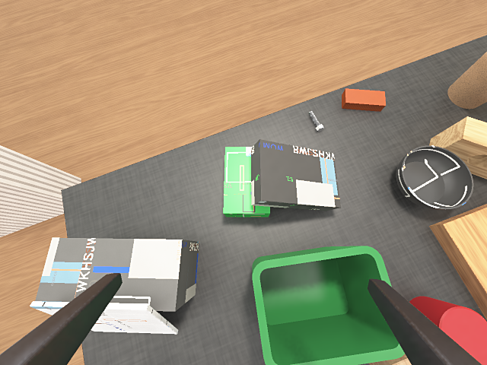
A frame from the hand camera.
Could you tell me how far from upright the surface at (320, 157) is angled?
67°.
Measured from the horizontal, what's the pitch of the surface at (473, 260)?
0°.
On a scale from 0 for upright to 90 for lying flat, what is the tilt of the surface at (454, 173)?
24°.
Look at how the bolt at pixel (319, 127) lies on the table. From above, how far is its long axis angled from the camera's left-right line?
68°.
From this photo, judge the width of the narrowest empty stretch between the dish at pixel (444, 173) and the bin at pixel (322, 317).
10.3 cm.
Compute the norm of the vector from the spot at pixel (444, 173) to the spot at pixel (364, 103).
13.6 cm.
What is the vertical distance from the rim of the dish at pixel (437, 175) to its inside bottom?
2.4 cm.
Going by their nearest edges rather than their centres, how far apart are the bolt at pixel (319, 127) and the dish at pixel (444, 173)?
10.2 cm.
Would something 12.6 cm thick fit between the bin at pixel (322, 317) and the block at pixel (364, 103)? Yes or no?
Yes.
